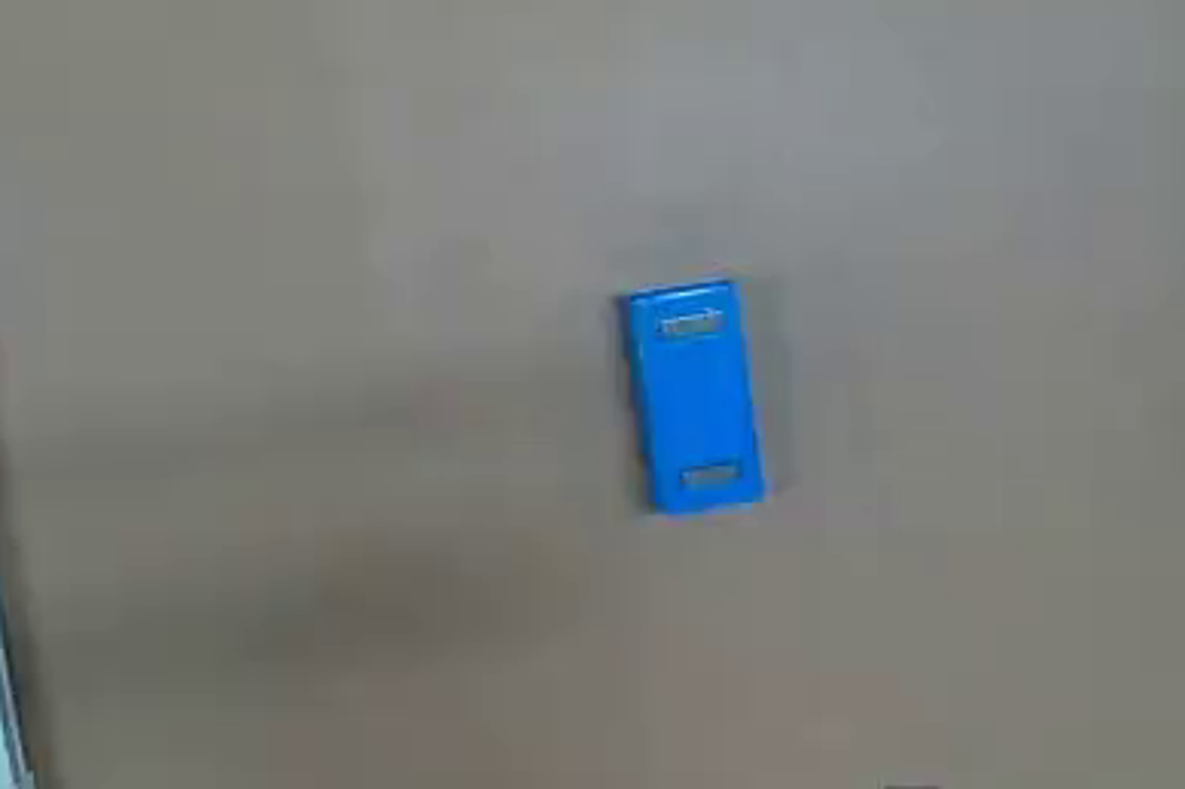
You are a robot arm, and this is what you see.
Q: Please check if the blue eraser near [683, 327]'s width goes beyond 0.12 m.
A: No
B: Yes
A: A
Q: For this image, determine the depth of the blue eraser near [683, 327].
A: 0.119 m
B: 0.257 m
C: 0.556 m
D: 0.055 m
A: C
Q: how long the blue eraser near [683, 327] is?
A: 0.029 m
B: 0.069 m
C: 0.045 m
D: 0.106 m
A: D
